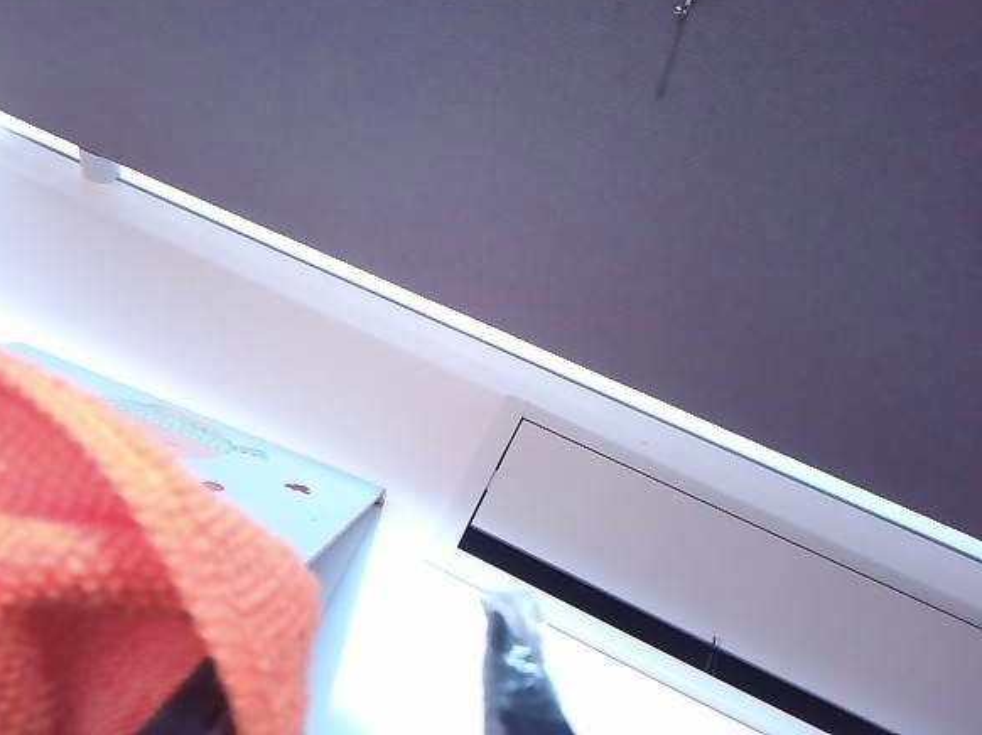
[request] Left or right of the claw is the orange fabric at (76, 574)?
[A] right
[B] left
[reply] B
